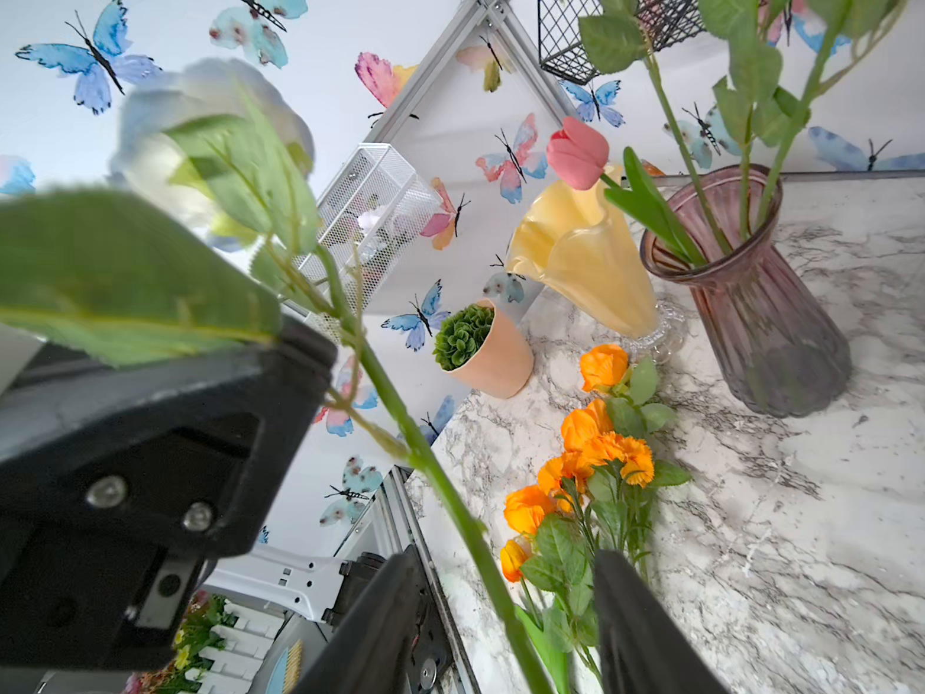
<question>Looking through the gripper camera, what's the vertical distance between the gripper's aim line and the creamy yellow vase at pixel (571, 245)?</question>
<answer>0.2 centimeters up</answer>
<question>Is the purple vase at pixel (780, 323) positioned to the left or right of the gripper in this frame?</question>
<answer>Right</answer>
<question>In order to align with the creamy yellow vase at pixel (571, 245), should the arm translate left or right?</question>
<answer>Right</answer>
